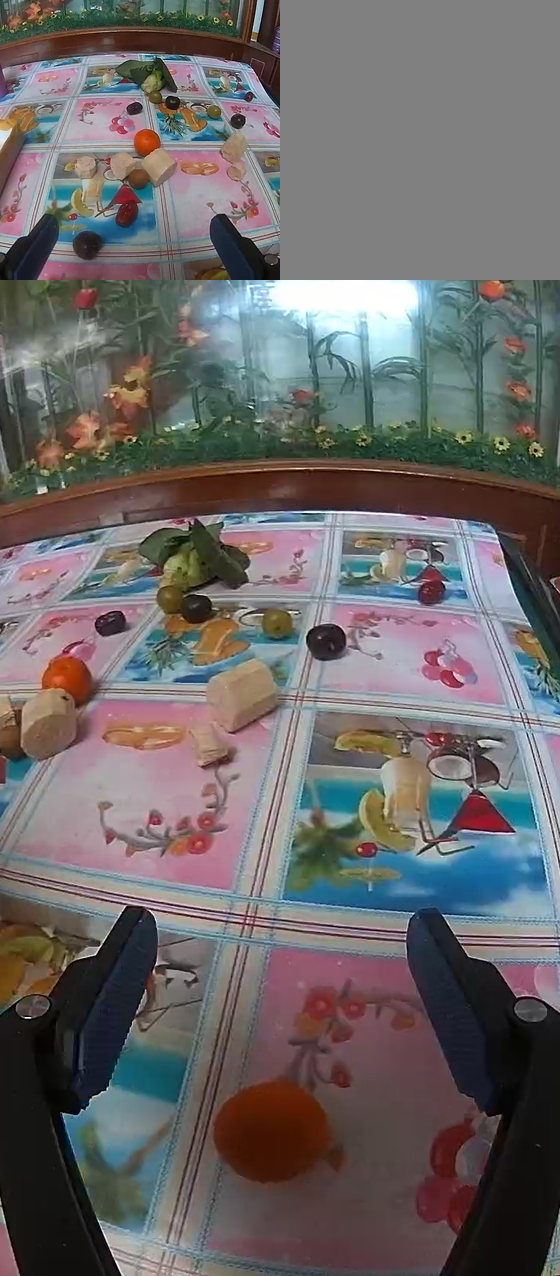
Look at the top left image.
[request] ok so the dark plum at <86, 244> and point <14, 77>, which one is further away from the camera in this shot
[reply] Point <14, 77>
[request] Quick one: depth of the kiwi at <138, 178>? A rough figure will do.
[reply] Approx. 0.22 metres
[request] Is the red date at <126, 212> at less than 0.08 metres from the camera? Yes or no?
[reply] No
